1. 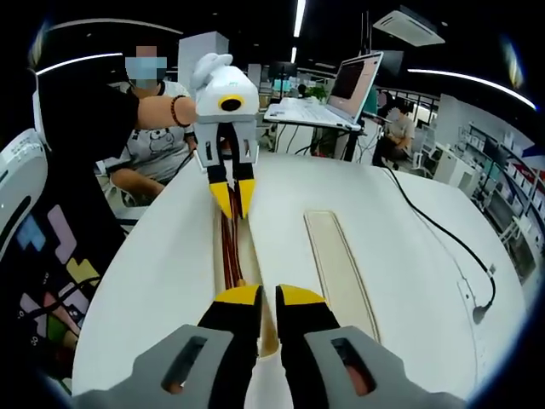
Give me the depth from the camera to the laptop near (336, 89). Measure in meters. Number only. 0.559
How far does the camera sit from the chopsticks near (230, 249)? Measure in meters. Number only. 0.217
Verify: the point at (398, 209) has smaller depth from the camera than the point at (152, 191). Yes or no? yes
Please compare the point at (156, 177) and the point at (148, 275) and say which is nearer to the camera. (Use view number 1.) point at (148, 275)
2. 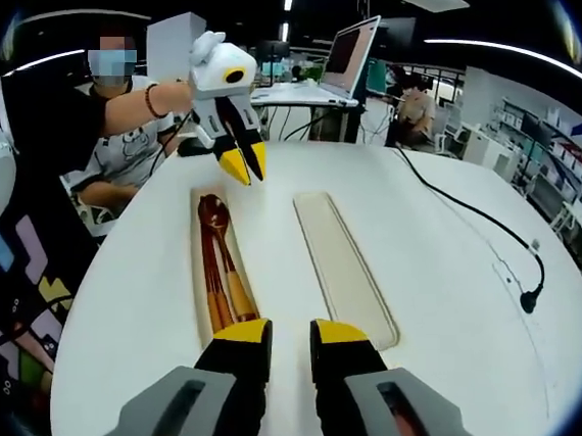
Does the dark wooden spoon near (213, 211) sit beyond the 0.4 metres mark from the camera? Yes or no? no
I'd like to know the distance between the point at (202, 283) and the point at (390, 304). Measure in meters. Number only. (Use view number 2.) 0.183
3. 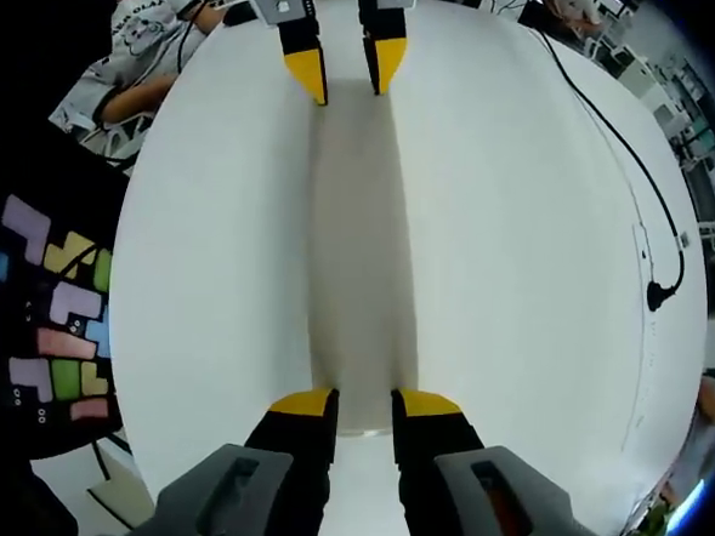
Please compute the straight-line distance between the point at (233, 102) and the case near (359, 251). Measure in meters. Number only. 0.205
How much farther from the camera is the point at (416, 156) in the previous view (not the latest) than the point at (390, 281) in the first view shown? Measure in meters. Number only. 0.345
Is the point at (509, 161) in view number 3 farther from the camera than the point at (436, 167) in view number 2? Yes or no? no
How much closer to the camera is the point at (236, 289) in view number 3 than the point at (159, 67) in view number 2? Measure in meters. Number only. 2.553
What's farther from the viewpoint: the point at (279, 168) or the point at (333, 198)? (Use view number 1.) point at (279, 168)
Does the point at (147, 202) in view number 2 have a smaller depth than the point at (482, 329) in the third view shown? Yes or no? no
